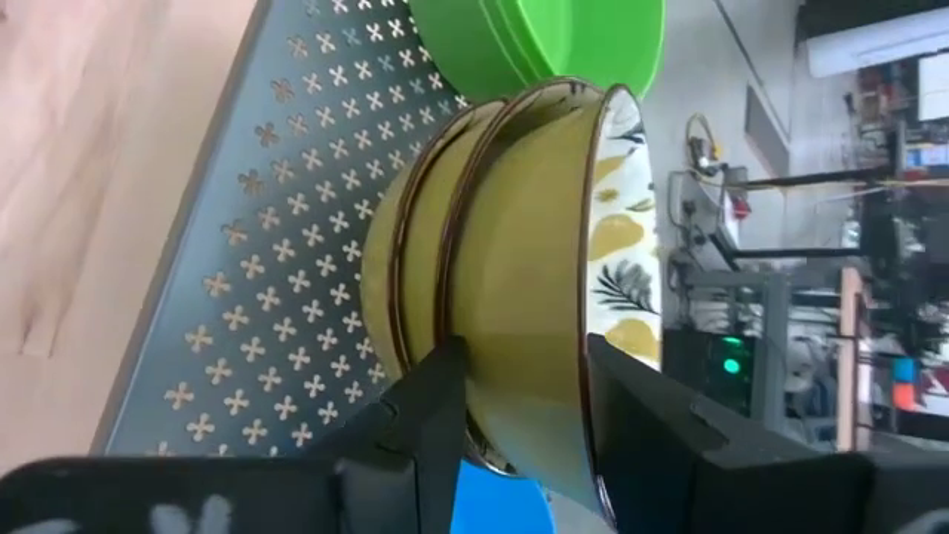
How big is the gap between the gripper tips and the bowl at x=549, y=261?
0.03 metres
